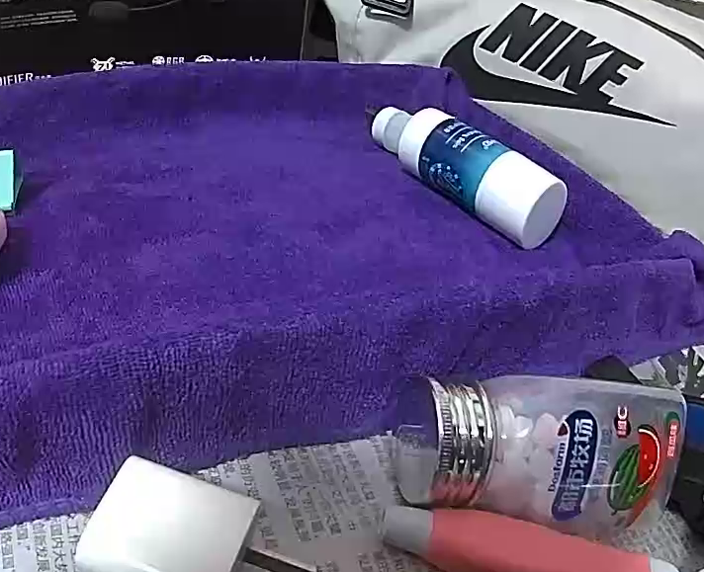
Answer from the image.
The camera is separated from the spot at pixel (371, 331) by 14.4 centimetres.
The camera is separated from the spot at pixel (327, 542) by 13.2 centimetres.
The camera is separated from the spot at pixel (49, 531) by 11.4 centimetres.
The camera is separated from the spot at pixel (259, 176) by 26.6 centimetres.
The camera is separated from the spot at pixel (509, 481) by 13.4 centimetres.
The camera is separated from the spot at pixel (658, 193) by 35.8 centimetres.
